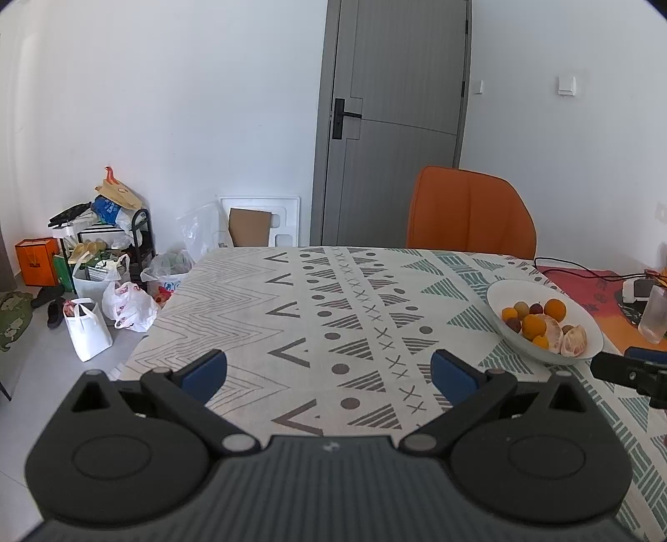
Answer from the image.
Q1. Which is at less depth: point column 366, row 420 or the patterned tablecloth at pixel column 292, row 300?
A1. point column 366, row 420

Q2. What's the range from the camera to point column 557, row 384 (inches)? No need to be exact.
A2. 3

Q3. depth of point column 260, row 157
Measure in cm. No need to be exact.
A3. 157

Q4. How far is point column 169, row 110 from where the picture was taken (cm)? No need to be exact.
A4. 135

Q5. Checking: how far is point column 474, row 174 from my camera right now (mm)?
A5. 882

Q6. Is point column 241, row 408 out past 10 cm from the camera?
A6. Yes.

